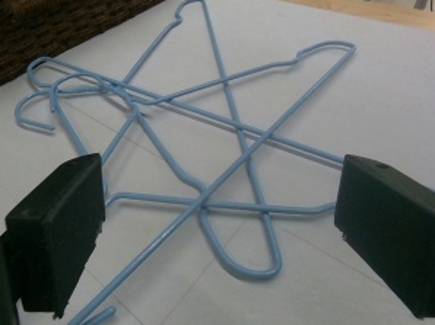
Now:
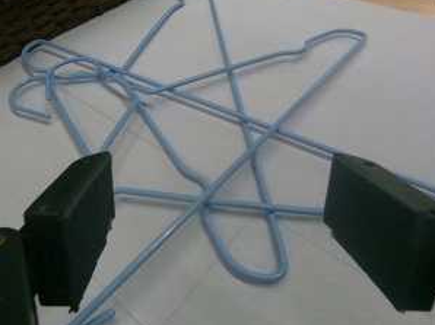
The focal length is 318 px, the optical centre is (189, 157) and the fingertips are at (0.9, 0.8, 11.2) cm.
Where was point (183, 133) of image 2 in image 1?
[180, 141]
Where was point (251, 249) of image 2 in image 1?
[247, 248]
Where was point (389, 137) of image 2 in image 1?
[379, 141]
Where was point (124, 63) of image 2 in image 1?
[125, 77]
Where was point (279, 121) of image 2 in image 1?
[272, 128]
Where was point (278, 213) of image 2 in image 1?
[272, 213]
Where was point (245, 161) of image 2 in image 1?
[240, 165]
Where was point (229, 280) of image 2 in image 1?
[226, 278]
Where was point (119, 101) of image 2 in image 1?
[119, 112]
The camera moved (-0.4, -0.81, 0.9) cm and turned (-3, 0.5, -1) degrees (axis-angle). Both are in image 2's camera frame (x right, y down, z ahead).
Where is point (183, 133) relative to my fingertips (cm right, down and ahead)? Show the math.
Match in image 1: (180, 141)
Lens distortion: small
Without the rotation = (180, 141) rotated by (3, -0.5, 1) degrees = (178, 124)
Disparity in y = 124 - 133 = -9 px, too small to triangulate
Estimated depth: about 24.2 cm
Right of the camera = (x - centre x) * depth / focal length = (183 - 189) * 24.2 / 318 = -0.5 cm
Down from the camera = (y - centre y) * depth / focal length = (133 - 157) * 24.2 / 318 = -1.8 cm
From the fingertips = (right, down, depth) - fingertips = (-0.5, -1.8, 24.2) - (0.9, 0.8, 11.2) = (-1.4, -2.6, 13.0) cm
Between the fingers? no
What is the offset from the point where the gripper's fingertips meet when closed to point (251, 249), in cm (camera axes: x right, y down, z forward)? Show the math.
Match in image 1: (247, 248)
Lens distortion: small
Without the rotation = (247, 248) rotated by (3, -0.5, 1) degrees = (242, 231)
Disparity in y = 231 - 249 = -18 px
Pixels from centre = 231 - 157 = 74 px
Depth = (focal length * move down - pixels from centre * move ahead) / disparity = (318 * (-0.81) - 74 * 0.9) / (-18) = (-257.58 - 66.6) / (-18) = -324.18 / (-18) = 18.0 cm
Right of the camera = (x - centre x) * depth / focal length = (251 - 189) * 18.0 / 318 = 3.5 cm
Down from the camera = (y - centre y) * depth / focal length = (249 - 157) * 18.0 / 318 = 5.2 cm
From the fingertips = (right, down, depth) - fingertips = (3.5, 5.2, 18.0) - (0.9, 0.8, 11.2) = (2.6, 4.4, 6.8) cm
Between the fingers? no
